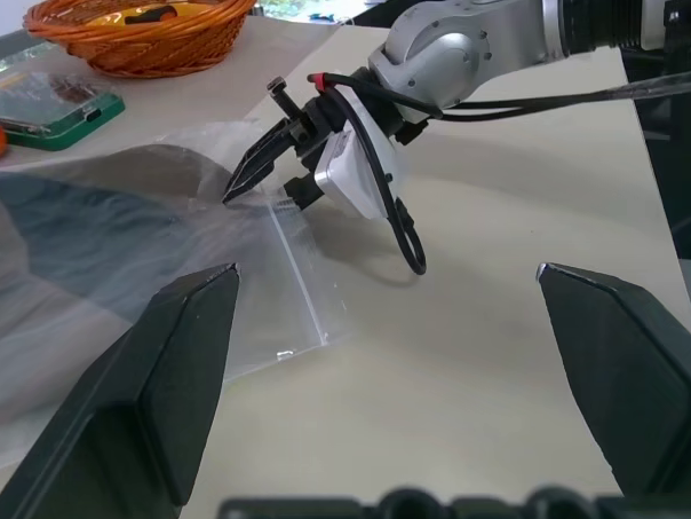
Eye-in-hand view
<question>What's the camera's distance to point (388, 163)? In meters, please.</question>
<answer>about 0.237 meters</answer>
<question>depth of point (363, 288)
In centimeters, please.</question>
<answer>about 27.5 centimeters</answer>
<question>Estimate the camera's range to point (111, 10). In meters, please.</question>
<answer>about 0.558 meters</answer>
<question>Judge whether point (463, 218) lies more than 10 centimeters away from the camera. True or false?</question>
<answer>true</answer>
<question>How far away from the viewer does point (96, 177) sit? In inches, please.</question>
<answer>about 12.3 inches</answer>
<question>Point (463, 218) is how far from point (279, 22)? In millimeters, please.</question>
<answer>about 490 millimeters</answer>
